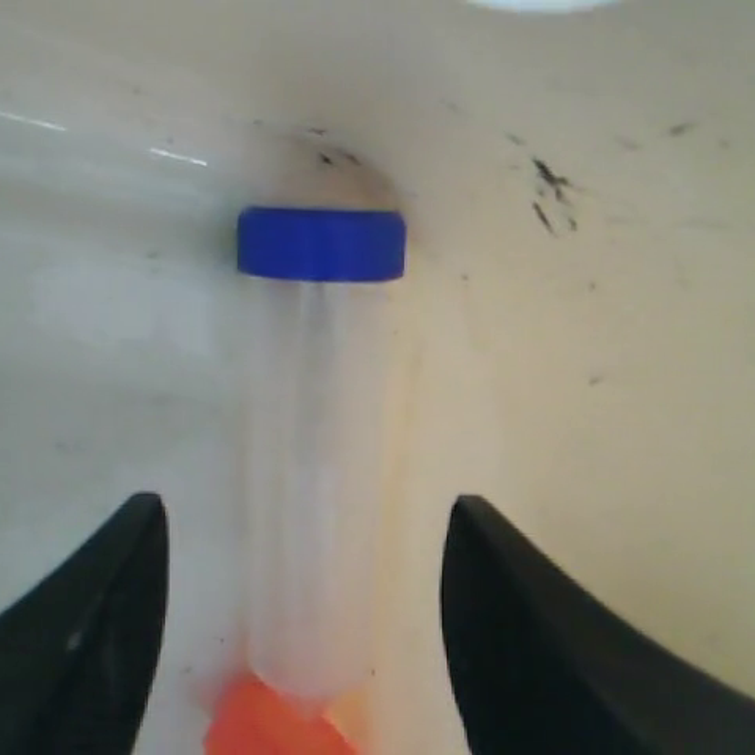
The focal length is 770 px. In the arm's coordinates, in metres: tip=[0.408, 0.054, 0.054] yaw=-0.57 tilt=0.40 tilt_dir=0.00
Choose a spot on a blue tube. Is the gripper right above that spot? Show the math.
Blue tube: at (320, 394)
Spot straight below the gripper: (226, 455)
Gap right in the picture ≈ 0.022 m
Gap up in the picture ≈ 0.013 m
Picture right, in the arm's axes = (cos(yaw), sin(yaw)) = (cos(-0.57), sin(-0.57)) = (0.842, -0.540)
Picture up, in the arm's axes = (-sin(yaw), cos(yaw)) = (0.540, 0.842)
Move = gap right × picture right + gap up × picture up = 0.022 × (0.842, -0.540) + 0.013 × (0.540, 0.842) = (0.026, -0.001) m
Goal = tip + move = (0.408, 0.054) + (0.026, -0.001) = (0.434, 0.053) m
Distance to move = √(0.026² + (-0.001)²) = 0.026 m
Lined up (within 0.02 m)? 0.026 ≥ 0.02, so no
